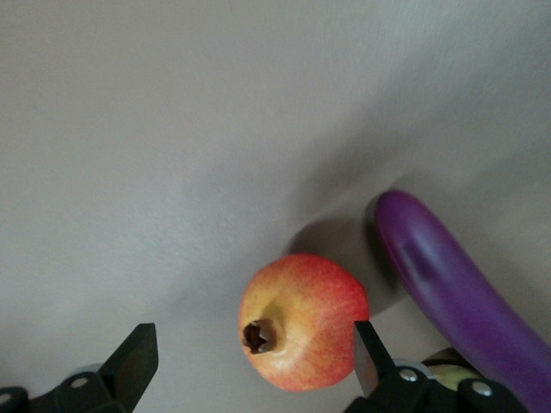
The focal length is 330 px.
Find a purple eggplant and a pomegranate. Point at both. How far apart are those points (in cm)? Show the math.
Purple eggplant: at (451, 280), depth ≈ 17.1 cm
Pomegranate: at (303, 320), depth ≈ 16.8 cm
Difference across the image ≈ 7.9 cm
Depth difference = 17.1 - 16.8 = 0.3 cm
Total distance = √(difference across the image² + depth difference²) = √(7.9² + 0.3²) = 7.9 cm
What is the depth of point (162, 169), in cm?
24.4
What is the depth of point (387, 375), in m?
0.11
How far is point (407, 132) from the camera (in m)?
0.20
